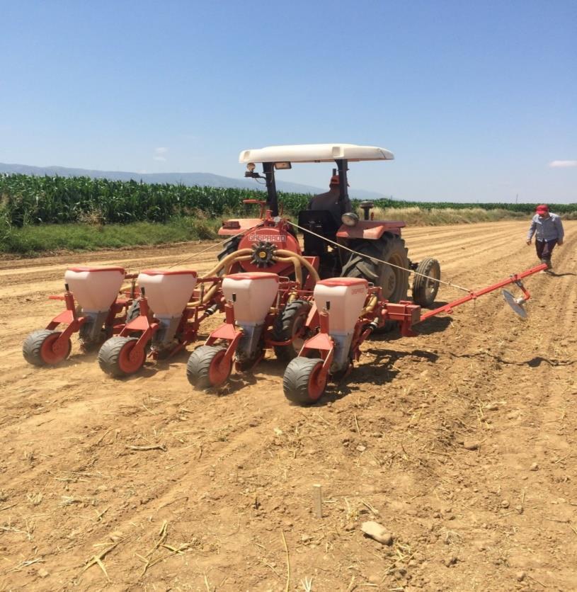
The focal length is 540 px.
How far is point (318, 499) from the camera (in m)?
2.68
